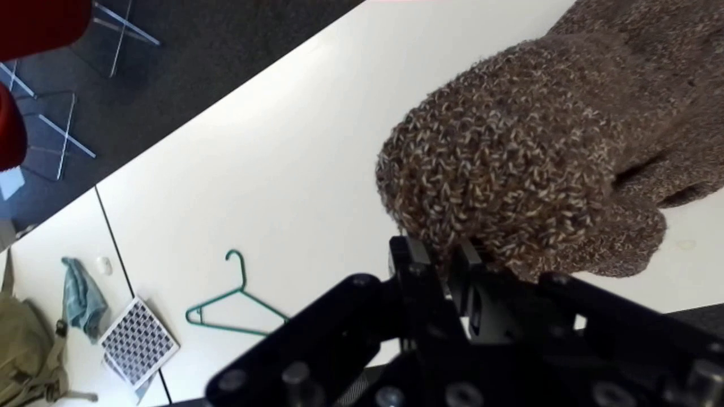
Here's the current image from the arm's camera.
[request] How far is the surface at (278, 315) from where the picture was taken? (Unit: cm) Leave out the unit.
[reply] 98.4
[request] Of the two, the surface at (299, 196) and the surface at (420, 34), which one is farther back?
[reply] surface at (299, 196)
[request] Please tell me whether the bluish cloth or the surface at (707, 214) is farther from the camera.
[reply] bluish cloth
